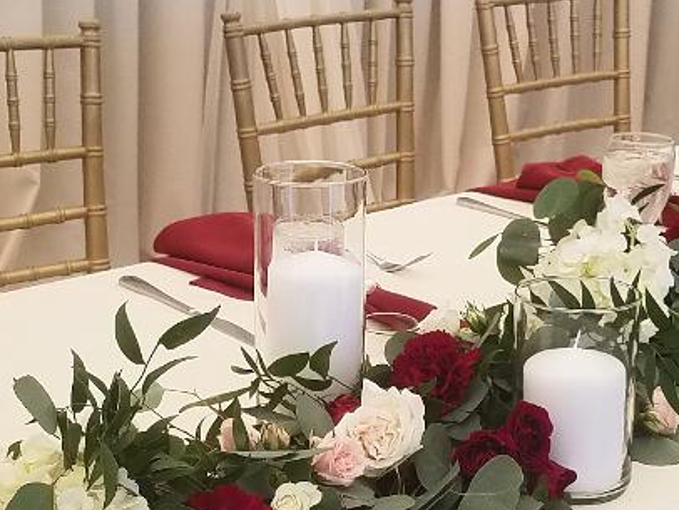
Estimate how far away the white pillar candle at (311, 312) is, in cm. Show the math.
Opposite edges: (349, 256), (349, 390)
Real span ≈ 9.1 cm
Span in the image = 390 − 256 = 134 px
Focal length ≈ 1490 px
Depth = focal length × real span ÷ span in the image = 1490 × 9.1 ÷ 134 = 101.2 cm
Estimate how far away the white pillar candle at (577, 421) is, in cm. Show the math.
Opposite edges: (576, 346), (576, 501)
Real span ≈ 10.0 cm
Span in the image = 501 − 346 = 155 px
Depth = focal length × real span ÷ span in the image = 1490 × 10.0 ÷ 155 = 96.1 cm
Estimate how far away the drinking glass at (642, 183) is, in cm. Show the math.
Opposite edges: (648, 133), (648, 223)
Real span ≈ 8.7 cm
Span in the image = 223 − 133 = 90 px
Depth = focal length × real span ÷ span in the image = 1490 × 8.7 ÷ 90 = 144.0 cm
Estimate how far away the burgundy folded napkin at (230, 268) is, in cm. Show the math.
Opposite edges: (158, 231), (427, 315)
Real span ≈ 28.4 cm
Span in the image = √((427 − 158)² + (315 − 231)²) = 282 px
Depth = focal length × real span ÷ span in the image = 1490 × 28.4 ÷ 282 = 150.1 cm
